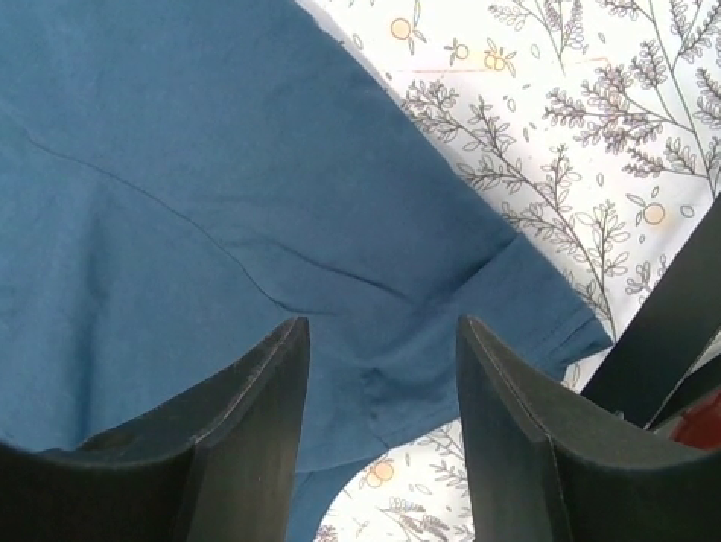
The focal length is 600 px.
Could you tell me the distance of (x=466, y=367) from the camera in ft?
0.42

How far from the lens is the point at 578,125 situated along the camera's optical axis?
0.25m

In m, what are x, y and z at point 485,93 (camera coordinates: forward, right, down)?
(0.251, 0.054, -0.076)

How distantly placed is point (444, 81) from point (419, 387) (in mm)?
135

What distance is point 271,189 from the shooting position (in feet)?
0.89

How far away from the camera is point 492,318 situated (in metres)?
0.26

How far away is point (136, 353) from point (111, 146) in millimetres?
101

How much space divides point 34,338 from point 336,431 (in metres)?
0.16

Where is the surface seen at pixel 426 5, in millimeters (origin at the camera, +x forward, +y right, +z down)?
(246, 28, -111)

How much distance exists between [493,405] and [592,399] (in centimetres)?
16.7

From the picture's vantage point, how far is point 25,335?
0.31 meters

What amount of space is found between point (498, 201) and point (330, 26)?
0.10 m

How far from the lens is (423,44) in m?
0.25

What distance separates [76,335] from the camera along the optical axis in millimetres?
302

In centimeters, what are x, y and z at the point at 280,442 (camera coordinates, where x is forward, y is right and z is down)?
(11.3, -1.5, 3.2)

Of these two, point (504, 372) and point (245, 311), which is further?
point (245, 311)

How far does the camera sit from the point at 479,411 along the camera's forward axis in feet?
0.37

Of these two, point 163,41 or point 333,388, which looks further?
point 333,388

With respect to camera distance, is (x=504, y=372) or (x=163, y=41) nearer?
(x=504, y=372)

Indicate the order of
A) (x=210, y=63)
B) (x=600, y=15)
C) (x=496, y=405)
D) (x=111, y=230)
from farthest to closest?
(x=111, y=230) → (x=210, y=63) → (x=600, y=15) → (x=496, y=405)

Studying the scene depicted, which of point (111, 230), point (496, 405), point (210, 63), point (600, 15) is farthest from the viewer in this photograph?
point (111, 230)

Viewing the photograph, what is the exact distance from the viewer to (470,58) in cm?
24.8

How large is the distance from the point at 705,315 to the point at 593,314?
0.170ft
